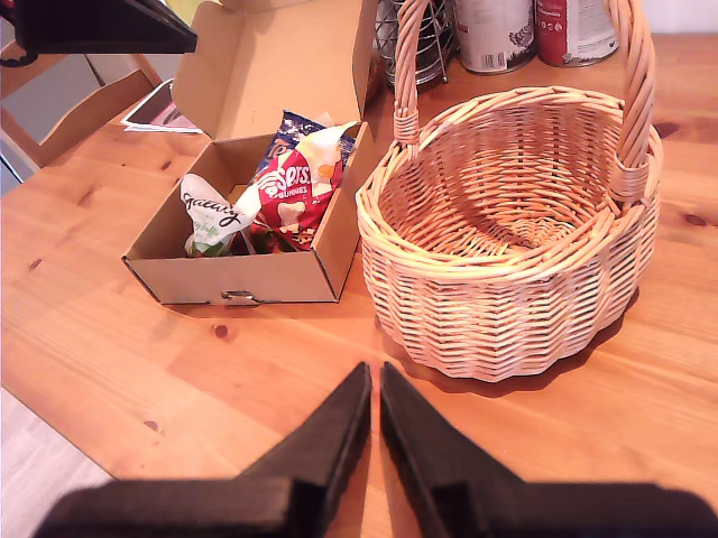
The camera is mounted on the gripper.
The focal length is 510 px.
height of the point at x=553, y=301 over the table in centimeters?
9.4 cm.
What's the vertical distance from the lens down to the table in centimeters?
32.4 cm.
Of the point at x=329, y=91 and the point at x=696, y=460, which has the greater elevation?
The point at x=329, y=91.
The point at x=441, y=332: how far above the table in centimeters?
7.8 cm.
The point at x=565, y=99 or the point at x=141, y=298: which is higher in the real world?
The point at x=565, y=99.
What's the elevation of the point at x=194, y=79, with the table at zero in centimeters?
12.3 cm.
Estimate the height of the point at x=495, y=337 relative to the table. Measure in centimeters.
7.8 cm.
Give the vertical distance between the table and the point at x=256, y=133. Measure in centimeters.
5.9 cm.
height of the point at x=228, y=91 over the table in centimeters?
8.7 cm.
